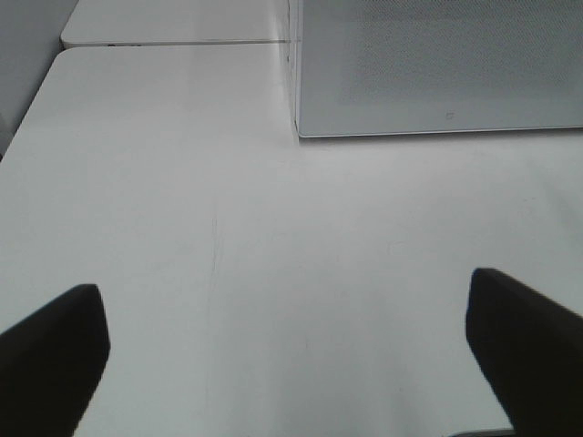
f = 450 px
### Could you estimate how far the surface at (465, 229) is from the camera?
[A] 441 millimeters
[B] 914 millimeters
[A] 441 millimeters

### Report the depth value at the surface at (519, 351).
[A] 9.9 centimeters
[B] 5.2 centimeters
[A] 9.9 centimeters

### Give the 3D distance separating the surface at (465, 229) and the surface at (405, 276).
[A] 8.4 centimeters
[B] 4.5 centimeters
[A] 8.4 centimeters

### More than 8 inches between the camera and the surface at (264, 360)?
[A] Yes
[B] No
[A] Yes

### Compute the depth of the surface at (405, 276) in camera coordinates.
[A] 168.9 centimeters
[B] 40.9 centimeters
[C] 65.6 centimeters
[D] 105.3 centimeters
[B] 40.9 centimeters

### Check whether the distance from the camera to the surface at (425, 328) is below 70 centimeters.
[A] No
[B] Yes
[B] Yes

